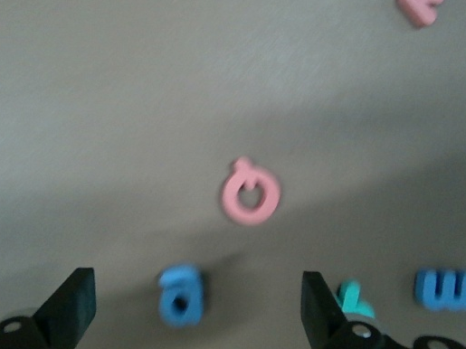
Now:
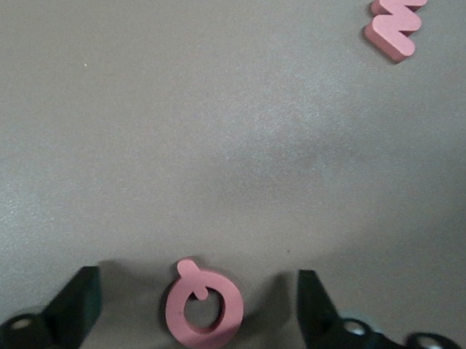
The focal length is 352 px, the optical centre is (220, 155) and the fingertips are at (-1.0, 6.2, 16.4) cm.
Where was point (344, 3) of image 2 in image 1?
out of view
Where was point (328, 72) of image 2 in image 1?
[363, 30]
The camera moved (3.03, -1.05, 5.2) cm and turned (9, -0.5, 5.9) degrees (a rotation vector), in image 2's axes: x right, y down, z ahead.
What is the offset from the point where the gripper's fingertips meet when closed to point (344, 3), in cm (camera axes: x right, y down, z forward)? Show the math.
Match in image 1: out of view, so can't triangulate
Estimated depth ≈ 17.9 cm
Right of the camera = (x - centre x) × depth / focal length = (344 - 220) × 17.9 / 352 = 6.3 cm
Down from the camera = (y - centre y) × depth / focal length = (3 - 155) × 17.9 / 352 = -7.7 cm
From the fingertips = (right, down, depth) - fingertips = (6.3, -7.7, 17.9) - (-1.0, 6.2, 16.4) = (7.3, -13.9, 1.5) cm
If I closed now, would that point be between the fingertips? no
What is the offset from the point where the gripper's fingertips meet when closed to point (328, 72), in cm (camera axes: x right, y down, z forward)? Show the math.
Match in image 1: (363, 30)
Lens distortion: small
Corrected for the turn = (363, 30) rotated by (-9, 0.5, -5.9) degrees = (350, 76)
Parallax in x = 350 - 328 = 22 px
Pixels from centre = 350 - 220 = 130 px
Depth = (focal length × move right - pixels from centre × move ahead) / parallax = (352 × 3.03 - 130 × 5.2) / 22 = (1066.56 - 676) / 22 = 390.56 / 22 = 17.8 cm
Right of the camera = (x - centre x) × depth / focal length = (328 - 220) × 17.8 / 352 = 5.5 cm
Down from the camera = (y - centre y) × depth / focal length = (72 - 155) × 17.8 / 352 = -4.2 cm
From the fingertips = (right, down, depth) - fingertips = (5.5, -4.2, 17.8) - (-1.0, 6.2, 16.4) = (6.5, -10.4, 1.4) cm
If I closed now, would that point be between the fingertips? no
